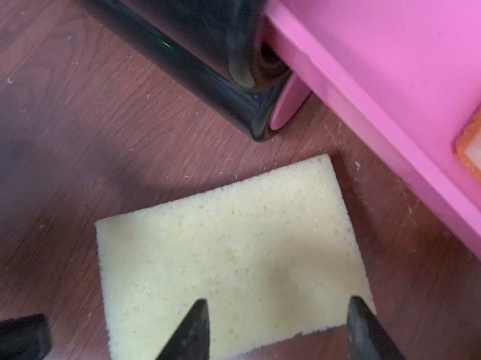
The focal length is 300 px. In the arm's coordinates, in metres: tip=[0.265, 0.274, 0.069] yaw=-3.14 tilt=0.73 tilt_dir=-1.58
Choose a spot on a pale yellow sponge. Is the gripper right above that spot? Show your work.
Pale yellow sponge: at (251, 245)
Going straight down, the gripper lands at: (281, 293)
Offset right in the picture ≈ -0.014 m
Offset up in the picture ≈ 0.019 m
Picture right, in the arm's axes = (cos(yaw), sin(yaw)) = (cos(-3.14), sin(-3.14)) = (-1.000, -0.002)
Picture up, in the arm's axes = (-sin(yaw), cos(yaw)) = (0.002, -1.000)
Move = offset right * picture right + offset up * picture up = -0.014 * (-1.000, -0.002) + 0.019 * (0.002, -1.000) = (0.014, -0.019) m
Goal = tip + move = (0.265, 0.274) + (0.014, -0.019) = (0.279, 0.255) m
Length of the move = sqrt(0.014^2 + (-0.019)^2) = 0.024 m
Lined up (within 0.02 m)? 0.024 >= 0.02, so no
